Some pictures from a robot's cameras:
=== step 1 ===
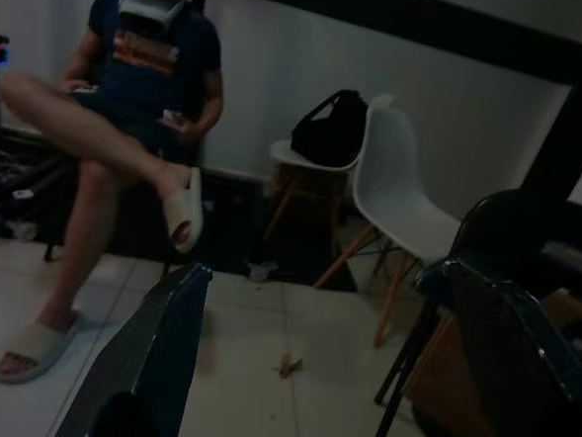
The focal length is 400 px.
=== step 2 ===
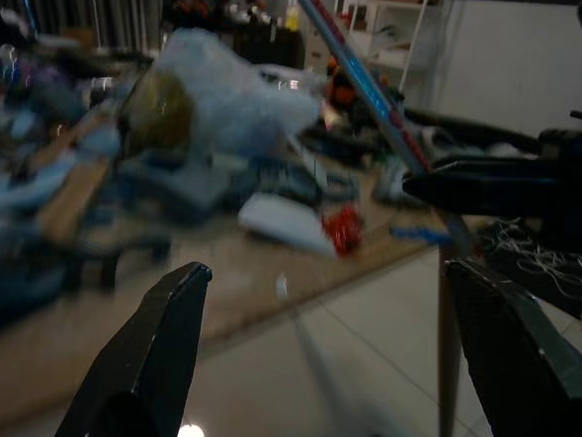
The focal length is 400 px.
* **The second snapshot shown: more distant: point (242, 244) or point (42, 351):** point (242, 244)
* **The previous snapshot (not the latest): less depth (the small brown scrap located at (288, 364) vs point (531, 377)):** point (531, 377)
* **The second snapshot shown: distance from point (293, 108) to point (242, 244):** 18.5 centimeters
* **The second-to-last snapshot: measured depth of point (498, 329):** 8.3 centimeters
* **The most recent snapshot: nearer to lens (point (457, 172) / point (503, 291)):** point (503, 291)
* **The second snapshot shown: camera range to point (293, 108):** 43.4 centimeters
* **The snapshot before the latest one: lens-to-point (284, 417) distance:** 101.9 centimeters
